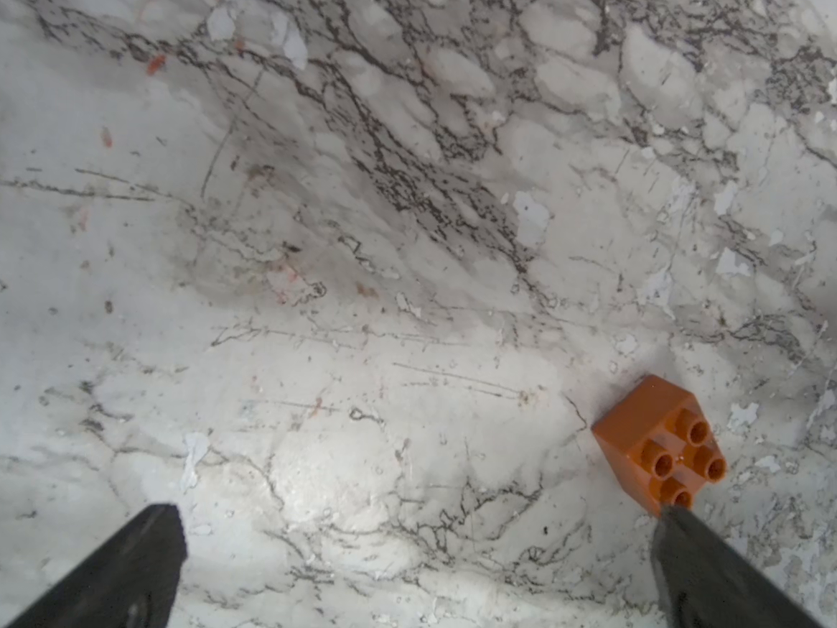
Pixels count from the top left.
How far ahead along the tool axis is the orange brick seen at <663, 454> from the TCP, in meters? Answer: 0.051 meters.
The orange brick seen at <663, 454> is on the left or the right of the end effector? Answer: Right.
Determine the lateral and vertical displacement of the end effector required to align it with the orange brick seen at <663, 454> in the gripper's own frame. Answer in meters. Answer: Right by 0.083 meters, down by 0.038 meters.
